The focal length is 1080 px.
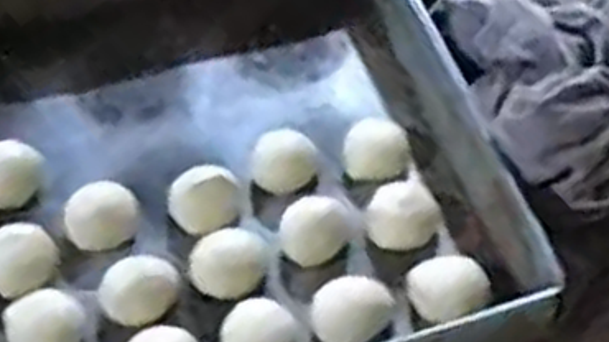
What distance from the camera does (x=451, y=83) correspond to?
0.741m

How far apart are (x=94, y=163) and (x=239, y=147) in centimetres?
10.8

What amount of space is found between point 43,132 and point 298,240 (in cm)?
22.7

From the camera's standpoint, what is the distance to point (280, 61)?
0.858 metres

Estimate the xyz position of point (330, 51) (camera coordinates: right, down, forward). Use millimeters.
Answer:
(20, -94, 857)

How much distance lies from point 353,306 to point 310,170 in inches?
5.24

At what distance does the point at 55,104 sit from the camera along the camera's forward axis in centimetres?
83.7

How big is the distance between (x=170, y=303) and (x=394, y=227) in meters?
0.157

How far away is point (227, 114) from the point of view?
32.29 inches

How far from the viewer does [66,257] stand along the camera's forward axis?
2.425 ft

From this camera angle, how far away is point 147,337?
26.72 inches

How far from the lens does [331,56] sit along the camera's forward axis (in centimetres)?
85.5

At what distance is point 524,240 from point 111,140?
330mm

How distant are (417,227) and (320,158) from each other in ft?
0.315

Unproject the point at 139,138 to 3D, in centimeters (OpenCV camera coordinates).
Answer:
(-12.4, -2.4, 82.0)

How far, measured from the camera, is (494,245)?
2.328 feet

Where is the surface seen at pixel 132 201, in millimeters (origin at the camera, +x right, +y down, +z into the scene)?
(-117, 21, 747)

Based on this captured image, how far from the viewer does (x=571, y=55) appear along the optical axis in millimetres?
688
